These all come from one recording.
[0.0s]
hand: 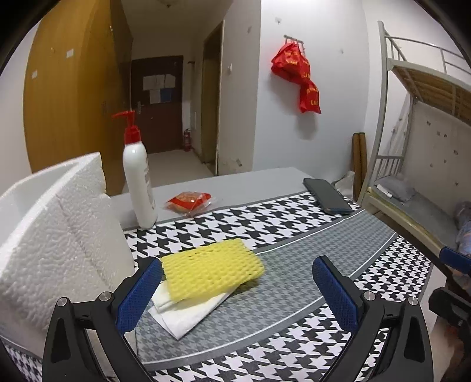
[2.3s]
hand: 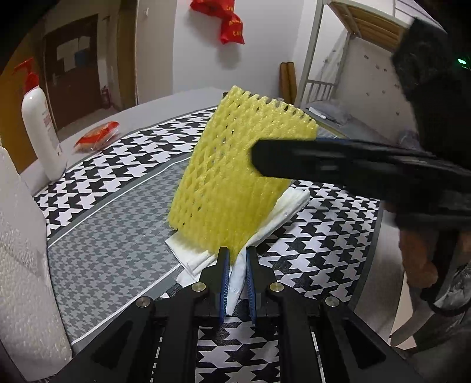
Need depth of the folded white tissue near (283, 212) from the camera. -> Approx. 14.4 cm
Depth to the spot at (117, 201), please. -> Approx. 15.7 cm
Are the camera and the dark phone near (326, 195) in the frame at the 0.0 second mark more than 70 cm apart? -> No
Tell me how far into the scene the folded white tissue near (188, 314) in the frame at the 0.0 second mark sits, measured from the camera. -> Approx. 16.0 cm
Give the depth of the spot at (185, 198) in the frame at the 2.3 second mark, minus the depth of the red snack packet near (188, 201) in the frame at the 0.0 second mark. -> -21.4 cm
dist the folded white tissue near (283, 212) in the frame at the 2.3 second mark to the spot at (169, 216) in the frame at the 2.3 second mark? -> Approx. 8.8 cm
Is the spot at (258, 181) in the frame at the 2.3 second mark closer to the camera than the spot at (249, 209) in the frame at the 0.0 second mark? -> Yes
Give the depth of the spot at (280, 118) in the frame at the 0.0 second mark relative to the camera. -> Approx. 125.8 cm
